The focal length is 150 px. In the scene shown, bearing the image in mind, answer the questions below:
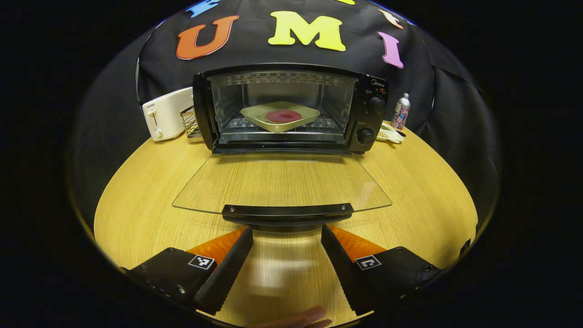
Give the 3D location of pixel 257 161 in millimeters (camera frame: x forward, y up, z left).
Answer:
(269, 12, 60)

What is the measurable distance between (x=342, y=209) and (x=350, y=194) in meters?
0.08

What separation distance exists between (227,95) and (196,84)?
0.10 meters

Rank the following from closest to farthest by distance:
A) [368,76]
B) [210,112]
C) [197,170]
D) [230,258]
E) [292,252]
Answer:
1. [230,258]
2. [292,252]
3. [368,76]
4. [210,112]
5. [197,170]

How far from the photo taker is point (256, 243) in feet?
0.49

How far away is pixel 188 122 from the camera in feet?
0.95

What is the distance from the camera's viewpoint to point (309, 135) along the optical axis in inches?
10.45

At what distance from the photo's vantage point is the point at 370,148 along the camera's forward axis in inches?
10.57

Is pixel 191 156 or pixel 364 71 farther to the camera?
pixel 364 71

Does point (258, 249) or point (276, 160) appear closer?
point (258, 249)

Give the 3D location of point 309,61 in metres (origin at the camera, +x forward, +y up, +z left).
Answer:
(0.422, 0.466, -0.076)

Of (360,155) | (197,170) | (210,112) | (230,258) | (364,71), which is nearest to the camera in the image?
(230,258)

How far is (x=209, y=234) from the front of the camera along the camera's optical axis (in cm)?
14.8

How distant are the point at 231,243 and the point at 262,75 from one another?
0.24m

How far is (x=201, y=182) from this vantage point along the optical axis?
0.713ft

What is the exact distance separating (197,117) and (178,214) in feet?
0.62

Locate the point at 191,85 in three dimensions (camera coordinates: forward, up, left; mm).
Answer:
(409, 382, 404)

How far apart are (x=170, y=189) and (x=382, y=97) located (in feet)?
1.36

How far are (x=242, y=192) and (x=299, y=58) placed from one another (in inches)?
22.23

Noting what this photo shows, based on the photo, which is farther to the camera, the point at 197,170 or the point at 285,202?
the point at 197,170

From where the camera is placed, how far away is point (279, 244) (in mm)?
148

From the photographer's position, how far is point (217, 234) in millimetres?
150

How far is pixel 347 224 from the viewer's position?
16.9 centimetres
